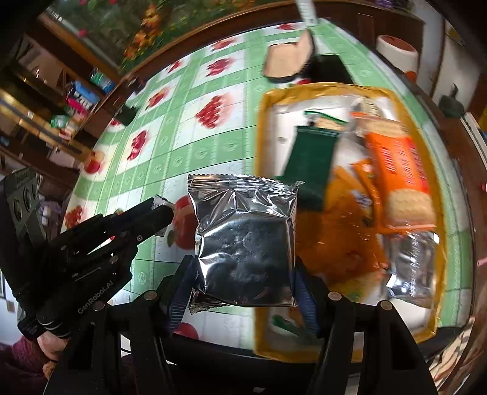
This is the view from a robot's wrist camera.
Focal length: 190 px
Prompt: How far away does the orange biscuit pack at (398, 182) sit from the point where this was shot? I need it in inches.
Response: 4.4 inches

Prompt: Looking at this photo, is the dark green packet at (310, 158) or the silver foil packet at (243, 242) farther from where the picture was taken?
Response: the dark green packet

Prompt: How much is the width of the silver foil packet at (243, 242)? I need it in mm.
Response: 55 millimeters

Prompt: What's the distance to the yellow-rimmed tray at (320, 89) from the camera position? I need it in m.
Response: 0.190 meters

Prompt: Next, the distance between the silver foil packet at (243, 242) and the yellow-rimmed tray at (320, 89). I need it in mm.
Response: 220 millimeters

